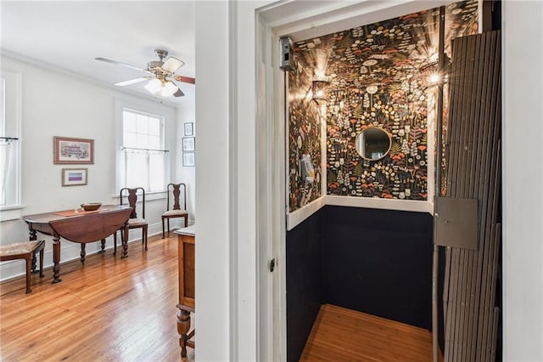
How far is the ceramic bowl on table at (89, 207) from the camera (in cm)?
345.1
